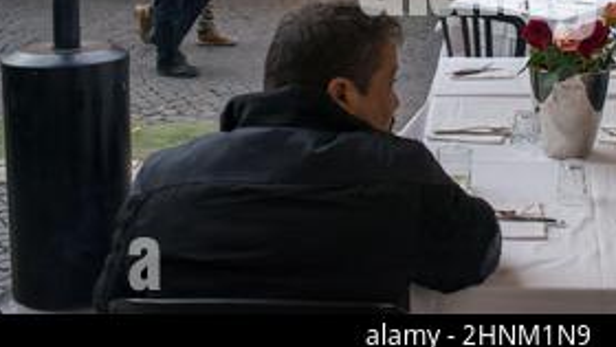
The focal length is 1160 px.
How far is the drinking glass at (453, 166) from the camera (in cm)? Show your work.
Opposite edges: (462, 144), (462, 188)
Physical size ≈ 11.9 cm
Apparent size = 188 - 144 = 44 px
Depth = focal length * physical size / apparent size = 1160 * 11.9 / 44 = 313.7 cm
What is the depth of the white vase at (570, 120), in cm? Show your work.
Opposite edges: (572, 75), (572, 159)
Physical size ≈ 24.9 cm
Apparent size = 159 - 75 = 84 px
Depth = focal length * physical size / apparent size = 1160 * 24.9 / 84 = 343.9 cm
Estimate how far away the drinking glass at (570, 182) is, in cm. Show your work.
Opposite edges: (573, 160), (573, 205)
Physical size ≈ 12.0 cm
Apparent size = 205 - 160 = 45 px
Depth = focal length * physical size / apparent size = 1160 * 12.0 / 45 = 309.3 cm
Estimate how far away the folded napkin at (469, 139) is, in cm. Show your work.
Opposite edges: (430, 139), (507, 140)
Physical size ≈ 24.0 cm
Apparent size = sqrt((507 - 430)^2 + (140 - 139)^2) = 77 px
Depth = focal length * physical size / apparent size = 1160 * 24.0 / 77 = 361.6 cm
